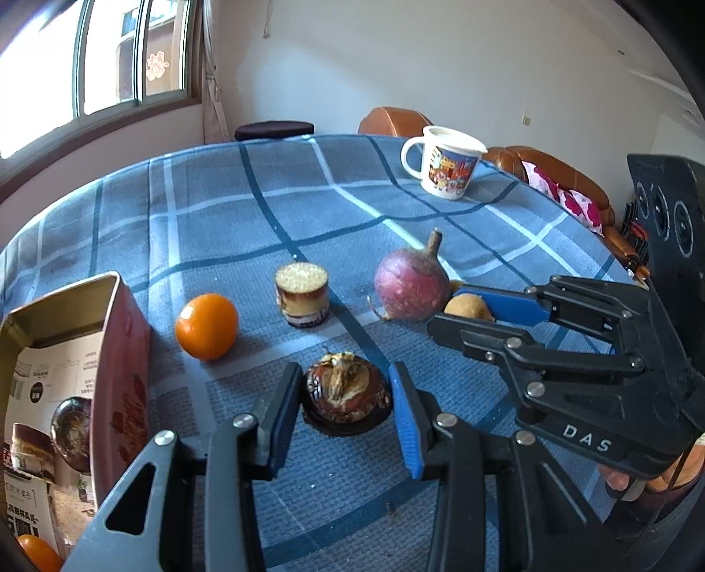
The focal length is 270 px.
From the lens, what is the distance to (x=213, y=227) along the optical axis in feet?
0.78

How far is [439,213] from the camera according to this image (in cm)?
32.4

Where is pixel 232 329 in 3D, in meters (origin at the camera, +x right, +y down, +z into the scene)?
(-0.064, 0.016, 0.144)

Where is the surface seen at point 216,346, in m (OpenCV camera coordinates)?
(-0.069, 0.024, 0.132)

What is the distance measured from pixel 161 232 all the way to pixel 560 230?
49.4 centimetres

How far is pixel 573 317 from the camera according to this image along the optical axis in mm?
110

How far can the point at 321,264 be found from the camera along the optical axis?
0.22 m

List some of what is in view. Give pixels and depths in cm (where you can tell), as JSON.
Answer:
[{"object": "tin box", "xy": [111, 352]}, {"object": "dark brown fruit", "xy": [346, 394], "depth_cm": 10.1}, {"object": "orange", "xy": [206, 325], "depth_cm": 12.9}, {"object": "checked tablecloth", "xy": [264, 211], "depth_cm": 27.0}]

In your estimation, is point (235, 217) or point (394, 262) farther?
point (235, 217)

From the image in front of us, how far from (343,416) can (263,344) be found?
7.9 centimetres

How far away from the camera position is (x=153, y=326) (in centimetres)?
15.1

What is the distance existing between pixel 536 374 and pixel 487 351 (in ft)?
0.09

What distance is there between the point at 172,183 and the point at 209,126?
2.09 metres

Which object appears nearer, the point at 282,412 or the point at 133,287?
the point at 282,412

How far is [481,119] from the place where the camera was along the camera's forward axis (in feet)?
6.04

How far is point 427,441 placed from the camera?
2.73 inches

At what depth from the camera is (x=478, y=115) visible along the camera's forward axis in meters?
1.81

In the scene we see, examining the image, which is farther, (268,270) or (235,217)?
(235,217)
